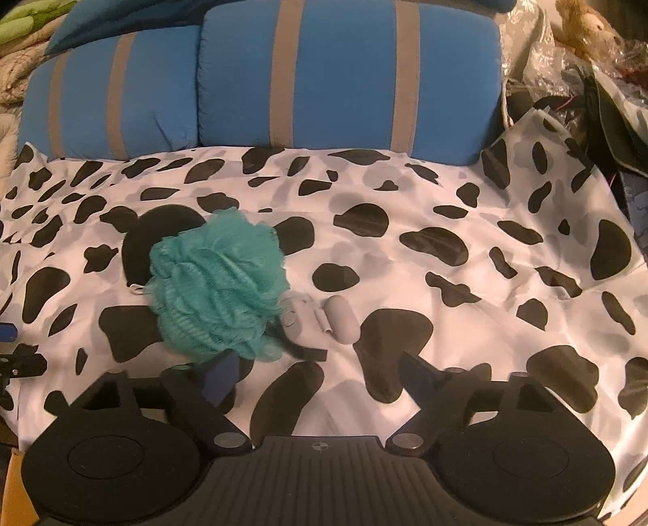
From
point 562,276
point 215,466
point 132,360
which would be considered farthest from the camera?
point 562,276

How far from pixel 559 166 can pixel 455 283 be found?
30.8 centimetres

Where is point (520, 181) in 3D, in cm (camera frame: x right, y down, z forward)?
(34.0, -17.0, 41.5)

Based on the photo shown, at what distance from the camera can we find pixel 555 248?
0.34 metres

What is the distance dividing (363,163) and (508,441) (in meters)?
0.48

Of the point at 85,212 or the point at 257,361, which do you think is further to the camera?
the point at 85,212

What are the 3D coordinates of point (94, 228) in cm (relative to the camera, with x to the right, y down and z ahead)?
(-35.7, -8.4, 37.8)

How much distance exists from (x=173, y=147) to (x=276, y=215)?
0.35 m

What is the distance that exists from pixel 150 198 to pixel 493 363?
518mm

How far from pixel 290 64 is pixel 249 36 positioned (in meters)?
0.11

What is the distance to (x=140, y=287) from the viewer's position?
0.31m

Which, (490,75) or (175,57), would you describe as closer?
(490,75)

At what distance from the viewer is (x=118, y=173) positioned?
53.5cm

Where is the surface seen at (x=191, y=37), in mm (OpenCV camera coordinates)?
(-273, -516, 443)

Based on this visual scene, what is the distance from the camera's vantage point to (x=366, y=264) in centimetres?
33.0

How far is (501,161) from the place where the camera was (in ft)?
1.44

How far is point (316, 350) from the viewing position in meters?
0.26

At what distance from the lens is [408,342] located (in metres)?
0.27

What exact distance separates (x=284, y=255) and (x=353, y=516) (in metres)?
0.32

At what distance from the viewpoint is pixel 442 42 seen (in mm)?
380

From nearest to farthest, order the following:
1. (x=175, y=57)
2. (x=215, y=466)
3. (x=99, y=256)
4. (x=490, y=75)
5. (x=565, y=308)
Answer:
(x=215, y=466)
(x=565, y=308)
(x=99, y=256)
(x=490, y=75)
(x=175, y=57)

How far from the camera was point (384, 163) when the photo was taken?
18.41 inches
